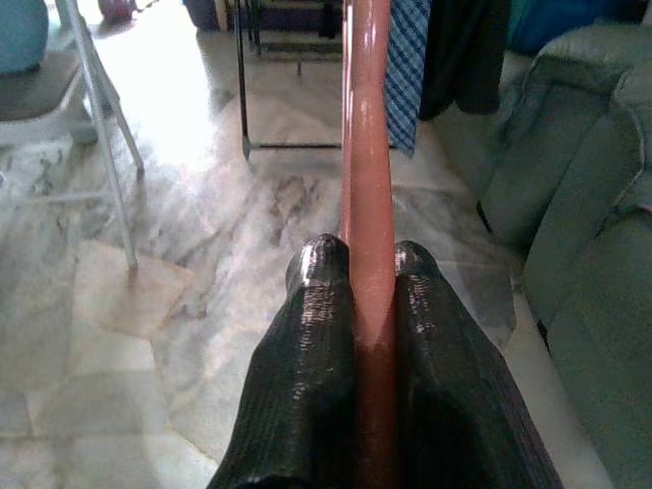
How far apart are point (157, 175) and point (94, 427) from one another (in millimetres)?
699

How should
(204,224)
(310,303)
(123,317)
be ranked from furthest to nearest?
(204,224) > (123,317) > (310,303)

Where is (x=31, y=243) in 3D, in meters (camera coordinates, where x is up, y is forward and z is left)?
(-0.002, 1.019, 0.732)

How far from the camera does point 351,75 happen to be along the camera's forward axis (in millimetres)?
103

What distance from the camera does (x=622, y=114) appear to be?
66.5 cm

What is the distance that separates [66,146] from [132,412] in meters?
0.895

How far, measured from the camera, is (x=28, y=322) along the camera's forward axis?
2.918 feet

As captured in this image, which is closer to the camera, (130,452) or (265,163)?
(130,452)

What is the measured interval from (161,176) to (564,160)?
103.4cm

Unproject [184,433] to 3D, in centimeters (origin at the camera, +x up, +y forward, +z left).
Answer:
(-35.5, 76.8, 26.4)

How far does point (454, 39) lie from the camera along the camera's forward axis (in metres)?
0.692

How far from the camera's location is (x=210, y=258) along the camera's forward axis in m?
1.020

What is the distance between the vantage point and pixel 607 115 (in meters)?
0.705

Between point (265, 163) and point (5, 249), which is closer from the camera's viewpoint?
point (5, 249)

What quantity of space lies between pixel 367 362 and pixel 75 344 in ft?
3.212

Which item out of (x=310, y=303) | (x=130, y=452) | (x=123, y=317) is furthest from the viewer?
(x=123, y=317)

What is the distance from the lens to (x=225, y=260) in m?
1.016

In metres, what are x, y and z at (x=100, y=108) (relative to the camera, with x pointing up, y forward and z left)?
(0.296, 0.903, 0.497)

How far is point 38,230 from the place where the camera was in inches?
41.21

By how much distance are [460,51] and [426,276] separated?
0.723 metres

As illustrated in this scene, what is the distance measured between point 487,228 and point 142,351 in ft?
2.945

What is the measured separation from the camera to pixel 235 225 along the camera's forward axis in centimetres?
109.3
